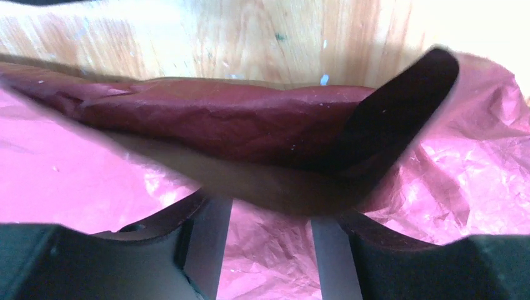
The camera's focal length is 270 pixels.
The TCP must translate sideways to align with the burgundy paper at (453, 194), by 3.4 inches to the right.
